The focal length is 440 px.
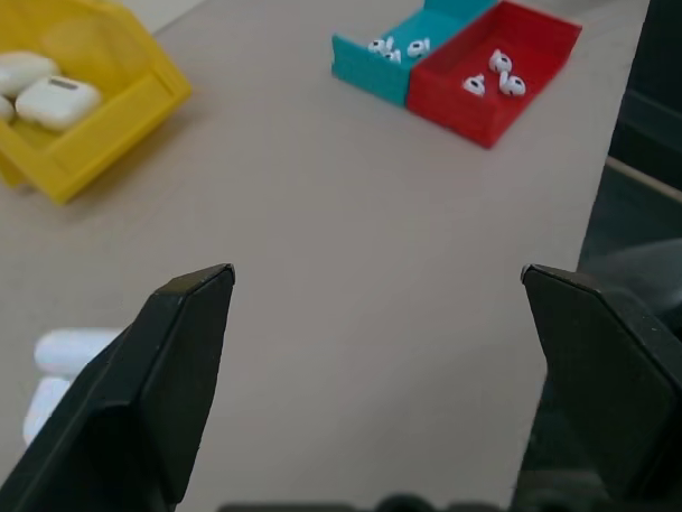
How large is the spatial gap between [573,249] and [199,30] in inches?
13.89

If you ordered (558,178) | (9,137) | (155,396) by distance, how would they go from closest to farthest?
(155,396), (9,137), (558,178)

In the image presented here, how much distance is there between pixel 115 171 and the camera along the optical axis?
0.283 metres

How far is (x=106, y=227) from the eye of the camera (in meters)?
0.256

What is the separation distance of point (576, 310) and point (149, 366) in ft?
0.245

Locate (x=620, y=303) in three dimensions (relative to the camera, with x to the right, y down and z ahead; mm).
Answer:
(49, 8, 77)

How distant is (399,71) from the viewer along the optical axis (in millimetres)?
316

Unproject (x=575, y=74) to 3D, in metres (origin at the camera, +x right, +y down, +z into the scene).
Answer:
(0.198, -0.154, 0.368)

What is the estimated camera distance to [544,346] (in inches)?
3.58

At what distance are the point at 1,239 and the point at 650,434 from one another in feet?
1.003

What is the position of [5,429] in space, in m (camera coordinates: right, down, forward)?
(-0.149, 0.077, 0.190)

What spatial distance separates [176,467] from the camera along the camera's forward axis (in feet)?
0.222

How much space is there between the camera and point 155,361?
0.063 m

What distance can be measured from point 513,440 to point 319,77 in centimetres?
29.1

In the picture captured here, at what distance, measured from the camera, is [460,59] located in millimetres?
365

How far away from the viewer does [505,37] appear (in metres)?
0.389

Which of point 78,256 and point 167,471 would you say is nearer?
point 167,471

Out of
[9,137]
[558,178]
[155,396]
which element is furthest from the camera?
[558,178]

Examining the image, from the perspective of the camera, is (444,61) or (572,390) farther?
(444,61)

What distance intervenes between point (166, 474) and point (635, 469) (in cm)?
7.1

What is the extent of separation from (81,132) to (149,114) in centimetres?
4.4

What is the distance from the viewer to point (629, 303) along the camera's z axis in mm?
77
